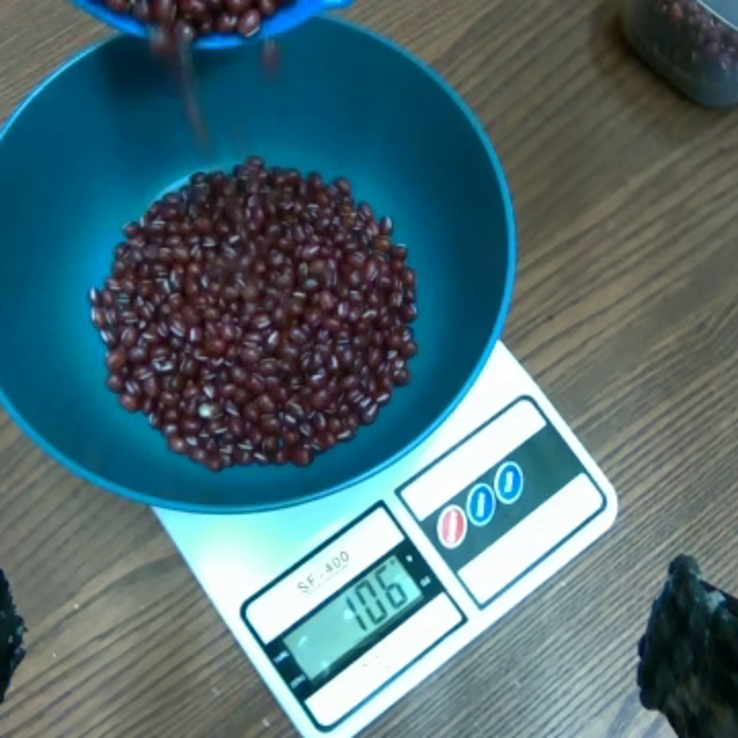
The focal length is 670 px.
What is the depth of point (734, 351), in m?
0.300
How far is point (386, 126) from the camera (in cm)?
24.5
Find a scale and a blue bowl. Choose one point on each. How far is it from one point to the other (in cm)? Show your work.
Scale: at (361, 581), depth ~ 25.3 cm
Blue bowl: at (355, 115), depth ~ 25.0 cm
Offset across the image ~ 17.6 cm
Depth offset = 25.3 - 25.0 = 0.3 cm
Straight-line distance = sqrt(offset across the image**2 + depth offset**2) = sqrt(17.6**2 + 0.3**2) = 17.6 cm
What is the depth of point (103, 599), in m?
0.268
